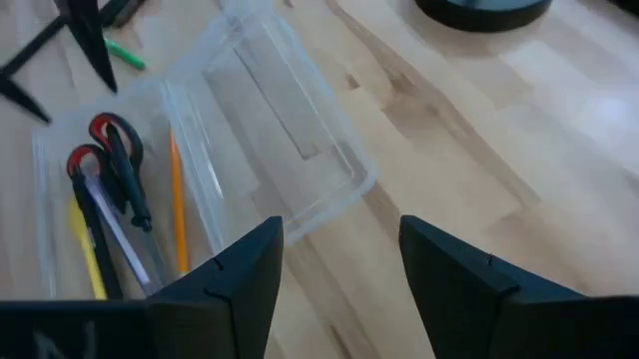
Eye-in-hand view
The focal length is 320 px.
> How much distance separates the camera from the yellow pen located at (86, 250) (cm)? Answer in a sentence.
In this image, the depth of the yellow pen located at (86, 250) is roughly 26.8 centimetres.
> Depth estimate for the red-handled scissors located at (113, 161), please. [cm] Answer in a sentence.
The depth of the red-handled scissors located at (113, 161) is 28.4 centimetres.
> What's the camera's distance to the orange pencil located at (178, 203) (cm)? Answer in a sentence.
Along the camera's viewing axis, the orange pencil located at (178, 203) is 28.4 centimetres out.
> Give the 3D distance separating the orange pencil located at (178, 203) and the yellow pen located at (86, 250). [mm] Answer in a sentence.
The distance of the orange pencil located at (178, 203) from the yellow pen located at (86, 250) is about 82 millimetres.
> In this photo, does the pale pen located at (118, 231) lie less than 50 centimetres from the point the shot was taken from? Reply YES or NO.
YES
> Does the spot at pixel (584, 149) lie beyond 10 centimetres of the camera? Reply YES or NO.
YES
